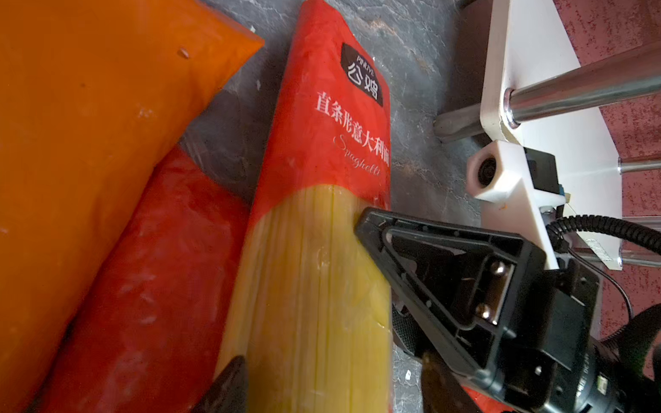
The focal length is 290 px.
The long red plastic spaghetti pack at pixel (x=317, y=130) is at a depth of 0.133 m.
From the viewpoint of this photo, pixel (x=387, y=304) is 0.131 m away.
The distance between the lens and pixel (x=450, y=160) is 0.292 m.
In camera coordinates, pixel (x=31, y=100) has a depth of 0.074 m.
